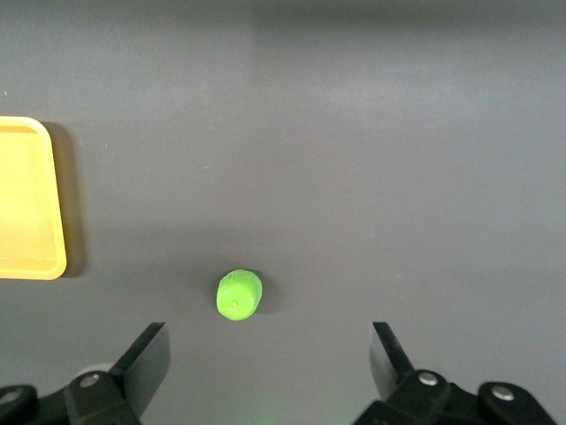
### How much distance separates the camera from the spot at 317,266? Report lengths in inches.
22.9

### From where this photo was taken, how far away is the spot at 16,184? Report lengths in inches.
22.3

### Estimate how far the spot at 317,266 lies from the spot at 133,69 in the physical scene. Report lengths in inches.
16.9

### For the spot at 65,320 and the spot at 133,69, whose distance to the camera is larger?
spot at 65,320

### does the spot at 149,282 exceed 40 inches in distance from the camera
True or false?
False.

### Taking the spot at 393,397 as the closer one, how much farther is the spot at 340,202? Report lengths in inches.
17.9

